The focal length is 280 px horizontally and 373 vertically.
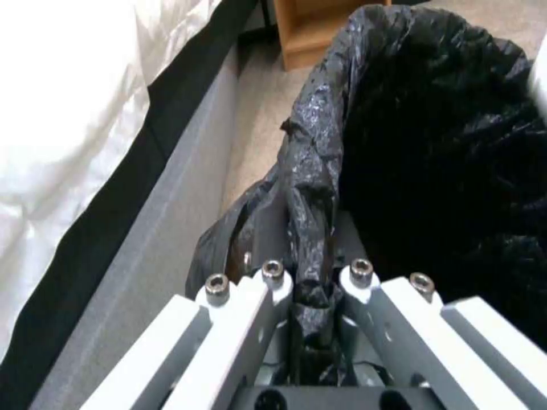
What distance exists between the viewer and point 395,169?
19.6 cm

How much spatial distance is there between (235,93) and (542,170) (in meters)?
0.974

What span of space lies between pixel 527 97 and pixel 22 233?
42.3 cm

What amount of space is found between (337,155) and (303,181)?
0.018m

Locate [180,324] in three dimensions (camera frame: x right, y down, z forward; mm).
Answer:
(-25, 24, 76)

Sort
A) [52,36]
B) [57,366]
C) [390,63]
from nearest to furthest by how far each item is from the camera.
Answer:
[390,63] < [52,36] < [57,366]

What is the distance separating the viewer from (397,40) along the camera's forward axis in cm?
14.5

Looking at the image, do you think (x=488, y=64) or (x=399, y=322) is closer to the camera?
(x=399, y=322)

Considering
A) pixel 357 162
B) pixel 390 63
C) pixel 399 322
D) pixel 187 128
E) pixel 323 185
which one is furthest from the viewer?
pixel 187 128

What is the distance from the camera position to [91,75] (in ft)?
1.067

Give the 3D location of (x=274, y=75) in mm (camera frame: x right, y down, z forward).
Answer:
(11, -389, 1117)

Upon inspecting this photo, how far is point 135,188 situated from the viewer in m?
0.477

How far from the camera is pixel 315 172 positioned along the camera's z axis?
0.104 m

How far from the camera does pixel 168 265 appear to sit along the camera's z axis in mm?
510

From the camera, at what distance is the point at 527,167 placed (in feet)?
0.562

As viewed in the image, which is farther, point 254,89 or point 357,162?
point 254,89

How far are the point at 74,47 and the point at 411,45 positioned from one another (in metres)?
0.338

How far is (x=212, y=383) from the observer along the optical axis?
2.40 inches

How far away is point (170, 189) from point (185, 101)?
18.1cm

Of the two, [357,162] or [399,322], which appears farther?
[357,162]

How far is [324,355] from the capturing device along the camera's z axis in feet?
0.298

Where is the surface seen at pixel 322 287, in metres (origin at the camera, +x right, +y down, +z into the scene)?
(0.016, 0.020, 0.091)

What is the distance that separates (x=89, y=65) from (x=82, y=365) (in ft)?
0.917
